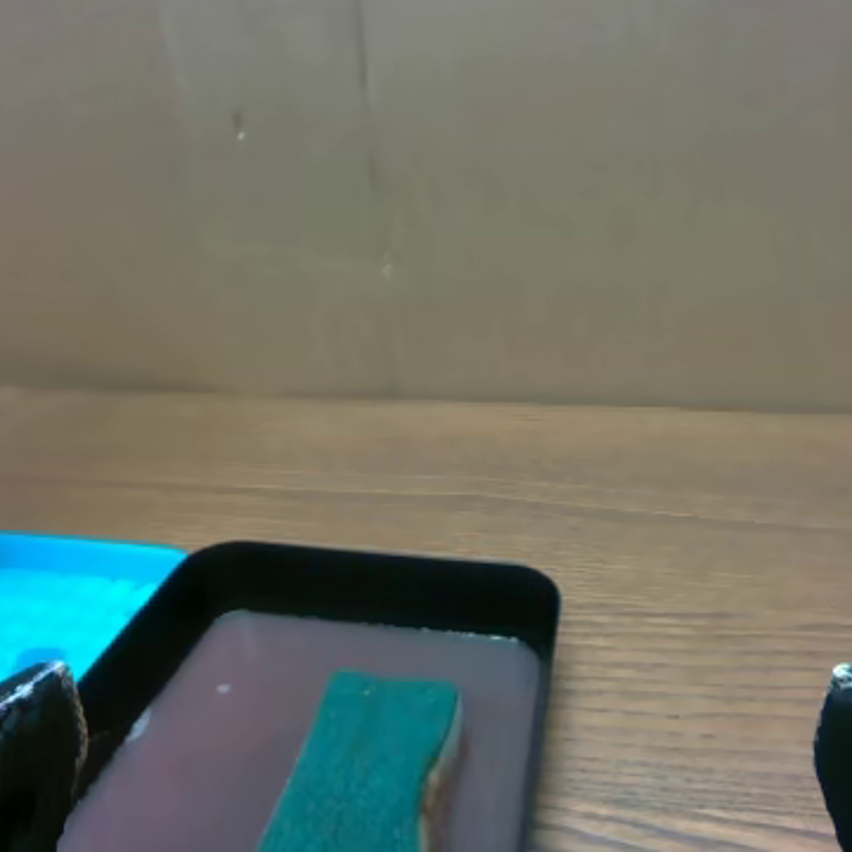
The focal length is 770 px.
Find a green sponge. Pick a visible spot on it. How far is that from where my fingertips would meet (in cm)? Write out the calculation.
Where the fingertips would meet: pixel (443, 704), depth ≈ 9.5 cm
Green sponge: pixel (382, 746), depth ≈ 27.9 cm
Ahead = object depth − fingertip depth = 27.9 − 9.5 = 18.4 cm
Right of the fingertips ≈ -2.3 cm
Down from the fingertips ≈ 8.3 cm
Distance = √(ahead² + right² + down²) = √(18.4² + (-2.3)² + 8.3²) = 20.3 cm
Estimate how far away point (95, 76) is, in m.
0.583
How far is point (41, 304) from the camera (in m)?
0.695
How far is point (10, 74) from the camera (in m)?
0.598
